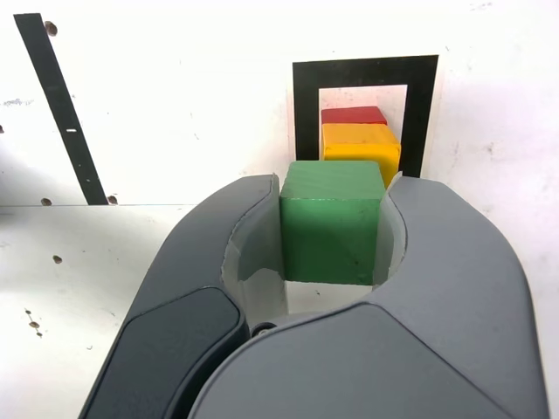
**Report the depth value at pixel <133, 128>. Use mm. Answer in JSON.**
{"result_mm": 267}

**Report the depth value at pixel <290, 148>. Use mm. Answer in JSON.**
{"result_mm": 265}

**Report the depth value at pixel <156, 19>. Use mm. Answer in JSON.**
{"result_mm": 227}

**Report the depth value at pixel <437, 40>. Use mm. Answer in JSON.**
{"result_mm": 221}

**Report the depth value at pixel <526, 37>. Use mm. Answer in JSON.**
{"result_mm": 216}

**Report the depth value at pixel <140, 232>. Use mm. Answer in JSON.**
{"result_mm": 317}

